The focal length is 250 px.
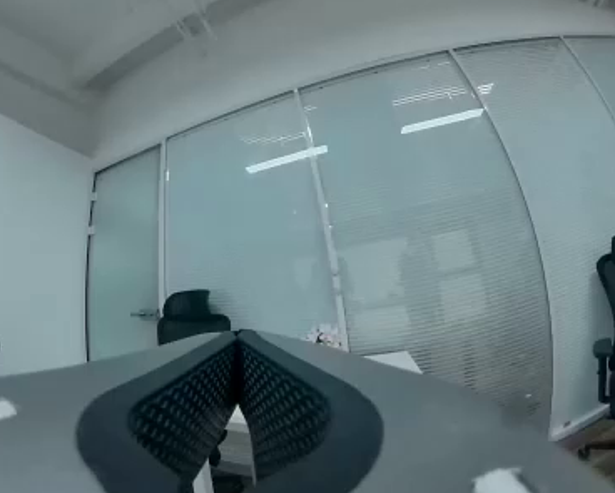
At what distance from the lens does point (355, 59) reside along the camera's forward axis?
148.5 cm

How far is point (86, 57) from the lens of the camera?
4.704 ft

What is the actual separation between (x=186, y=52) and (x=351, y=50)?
1587 millimetres

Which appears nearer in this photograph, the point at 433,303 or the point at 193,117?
the point at 433,303

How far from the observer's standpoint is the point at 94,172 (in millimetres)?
1808

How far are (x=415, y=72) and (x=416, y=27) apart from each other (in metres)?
0.477

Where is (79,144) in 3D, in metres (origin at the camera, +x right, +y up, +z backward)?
(-2.338, 1.027, -1.784)

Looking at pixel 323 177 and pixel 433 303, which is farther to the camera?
pixel 323 177

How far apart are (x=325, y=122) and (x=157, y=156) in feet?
4.329

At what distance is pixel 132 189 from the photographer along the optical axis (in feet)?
5.497

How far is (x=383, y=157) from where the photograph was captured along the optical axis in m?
1.378

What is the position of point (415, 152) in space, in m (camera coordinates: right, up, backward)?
(0.620, 0.500, -1.350)

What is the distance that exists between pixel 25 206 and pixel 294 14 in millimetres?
2793

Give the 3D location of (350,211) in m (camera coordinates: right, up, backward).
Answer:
(0.233, 0.185, -1.373)

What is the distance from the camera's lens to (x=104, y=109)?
193.0 cm

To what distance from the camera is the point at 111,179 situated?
175.7cm

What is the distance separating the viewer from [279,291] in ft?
4.538

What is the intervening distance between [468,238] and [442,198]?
244mm

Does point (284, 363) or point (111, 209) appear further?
point (111, 209)

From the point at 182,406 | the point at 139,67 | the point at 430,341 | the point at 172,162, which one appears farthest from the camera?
the point at 139,67

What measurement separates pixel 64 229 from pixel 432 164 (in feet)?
9.041

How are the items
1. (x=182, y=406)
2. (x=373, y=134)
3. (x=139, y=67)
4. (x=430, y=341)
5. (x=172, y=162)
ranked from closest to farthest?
1. (x=182, y=406)
2. (x=430, y=341)
3. (x=373, y=134)
4. (x=172, y=162)
5. (x=139, y=67)

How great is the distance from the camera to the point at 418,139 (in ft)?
4.444
